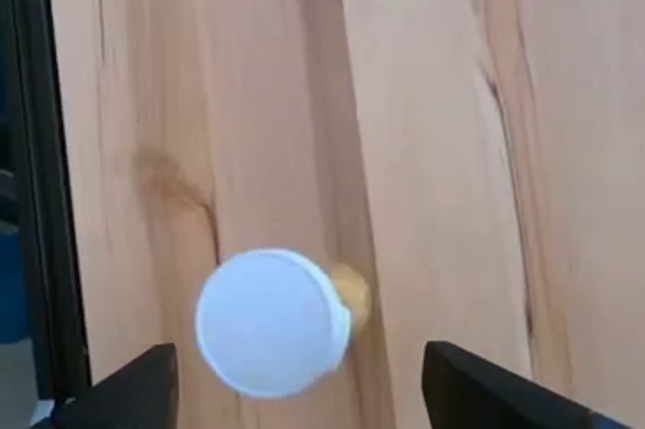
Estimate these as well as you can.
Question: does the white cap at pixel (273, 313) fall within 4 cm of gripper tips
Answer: yes

